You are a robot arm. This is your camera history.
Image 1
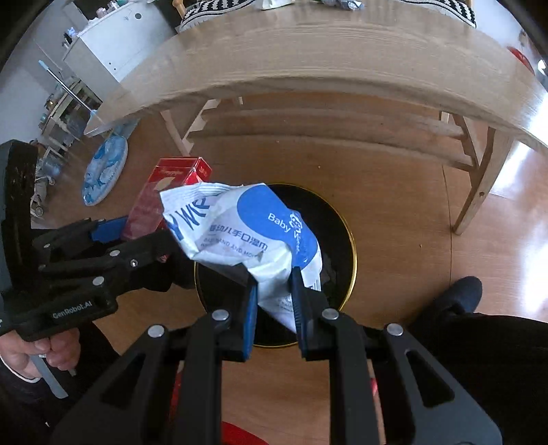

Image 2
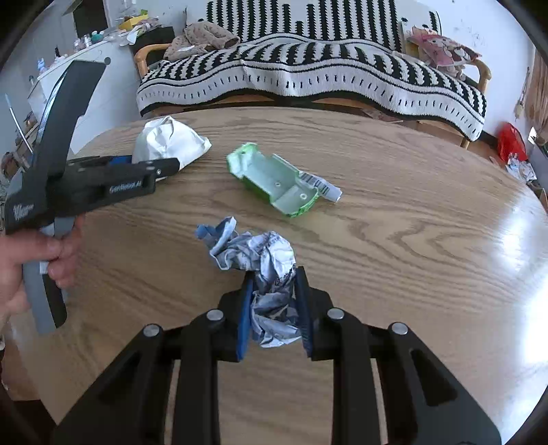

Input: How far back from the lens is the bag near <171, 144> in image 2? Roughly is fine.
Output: It's about 184 millimeters away.
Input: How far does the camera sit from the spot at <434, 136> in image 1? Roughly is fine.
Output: 543 millimeters from the camera.
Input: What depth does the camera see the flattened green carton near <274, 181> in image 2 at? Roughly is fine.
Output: Maybe 168 millimeters.
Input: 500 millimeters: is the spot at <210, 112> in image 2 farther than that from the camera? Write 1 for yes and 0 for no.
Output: 0
